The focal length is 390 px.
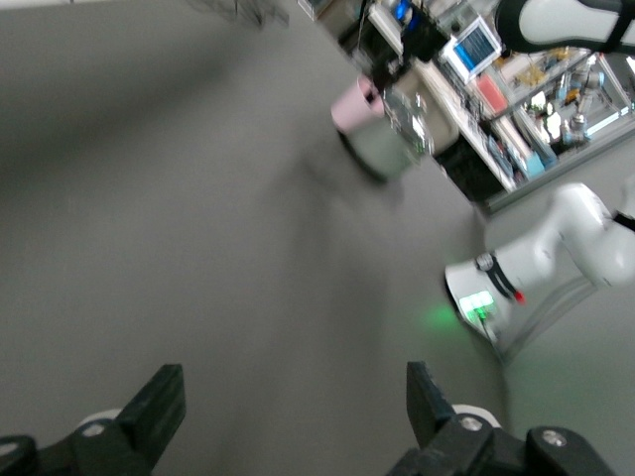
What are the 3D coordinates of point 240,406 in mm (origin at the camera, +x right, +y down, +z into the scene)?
(-94, 193, 451)

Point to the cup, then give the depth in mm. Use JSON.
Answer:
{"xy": [349, 108], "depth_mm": 982}

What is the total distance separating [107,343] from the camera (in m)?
0.382

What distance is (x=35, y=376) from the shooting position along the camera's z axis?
330mm

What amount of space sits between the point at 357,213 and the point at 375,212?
0.269ft

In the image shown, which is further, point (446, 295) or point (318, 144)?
point (446, 295)

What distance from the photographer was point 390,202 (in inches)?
40.74

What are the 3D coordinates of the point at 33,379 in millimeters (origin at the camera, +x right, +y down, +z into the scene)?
(-247, 118, 328)

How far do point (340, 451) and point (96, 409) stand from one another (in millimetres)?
317

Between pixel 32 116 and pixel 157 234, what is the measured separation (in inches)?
7.53

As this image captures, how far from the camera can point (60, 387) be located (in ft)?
1.109

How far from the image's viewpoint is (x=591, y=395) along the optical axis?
883 mm

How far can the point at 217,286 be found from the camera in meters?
0.509

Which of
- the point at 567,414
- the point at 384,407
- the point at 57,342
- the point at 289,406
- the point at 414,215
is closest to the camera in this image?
the point at 57,342

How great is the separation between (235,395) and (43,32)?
1.758 feet

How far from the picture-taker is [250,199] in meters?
0.640

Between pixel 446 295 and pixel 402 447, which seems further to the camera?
pixel 446 295

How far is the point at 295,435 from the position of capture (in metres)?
0.483
